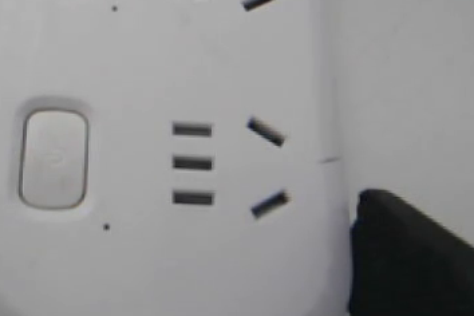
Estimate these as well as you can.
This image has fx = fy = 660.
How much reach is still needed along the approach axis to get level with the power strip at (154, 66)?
1.7 centimetres.

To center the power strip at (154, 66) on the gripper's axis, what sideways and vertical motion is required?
0.1 centimetres left, 3.2 centimetres up.

